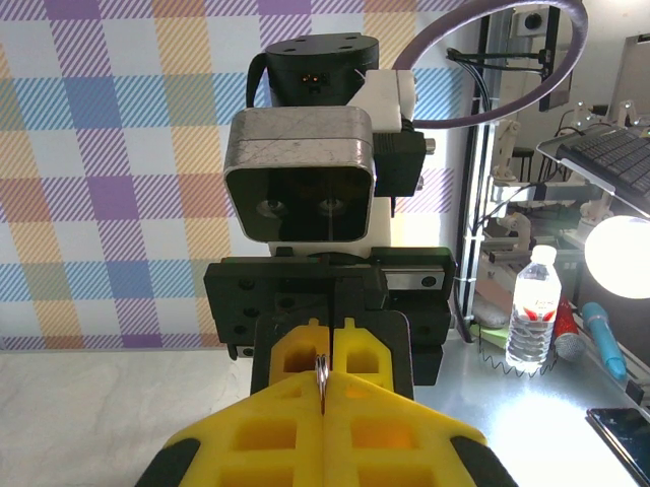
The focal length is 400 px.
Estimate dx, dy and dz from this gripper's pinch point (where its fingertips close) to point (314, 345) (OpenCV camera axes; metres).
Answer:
(-0.002, -0.001, 0.042)

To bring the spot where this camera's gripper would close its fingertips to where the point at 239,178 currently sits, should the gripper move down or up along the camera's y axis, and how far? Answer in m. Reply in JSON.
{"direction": "up", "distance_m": 0.054}

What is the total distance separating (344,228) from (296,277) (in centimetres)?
3.3

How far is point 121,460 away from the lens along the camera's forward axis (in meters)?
0.554

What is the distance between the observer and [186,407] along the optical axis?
25.46 inches

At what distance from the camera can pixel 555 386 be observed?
673 mm

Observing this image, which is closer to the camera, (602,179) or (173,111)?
(602,179)

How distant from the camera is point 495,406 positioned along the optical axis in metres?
0.634

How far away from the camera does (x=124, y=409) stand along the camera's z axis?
2.114 ft

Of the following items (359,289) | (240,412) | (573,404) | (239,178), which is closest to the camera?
(240,412)

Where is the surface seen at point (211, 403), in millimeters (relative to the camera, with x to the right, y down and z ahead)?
(-178, 262, 656)

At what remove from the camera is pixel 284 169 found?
0.352ft

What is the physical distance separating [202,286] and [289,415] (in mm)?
806

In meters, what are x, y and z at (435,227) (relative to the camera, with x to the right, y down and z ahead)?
(0.229, -0.034, 0.788)

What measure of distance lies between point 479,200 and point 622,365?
0.371 m

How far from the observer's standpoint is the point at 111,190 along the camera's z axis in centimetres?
76.6

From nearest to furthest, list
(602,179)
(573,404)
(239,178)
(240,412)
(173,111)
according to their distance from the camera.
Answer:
1. (240,412)
2. (239,178)
3. (602,179)
4. (573,404)
5. (173,111)

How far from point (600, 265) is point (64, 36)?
96.8 centimetres

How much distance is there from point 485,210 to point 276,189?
0.707 meters

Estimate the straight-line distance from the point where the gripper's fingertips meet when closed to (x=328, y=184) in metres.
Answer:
0.056

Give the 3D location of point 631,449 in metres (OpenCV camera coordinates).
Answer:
(0.425, 0.280, 0.540)

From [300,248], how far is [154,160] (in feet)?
2.150

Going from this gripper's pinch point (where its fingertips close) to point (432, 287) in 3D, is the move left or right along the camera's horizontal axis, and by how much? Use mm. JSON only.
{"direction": "right", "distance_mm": 47}

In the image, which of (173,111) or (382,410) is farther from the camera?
(173,111)

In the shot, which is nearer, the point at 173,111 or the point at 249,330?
the point at 249,330

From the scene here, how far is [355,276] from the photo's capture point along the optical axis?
0.511 ft

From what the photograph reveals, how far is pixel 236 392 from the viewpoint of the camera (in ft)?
2.235
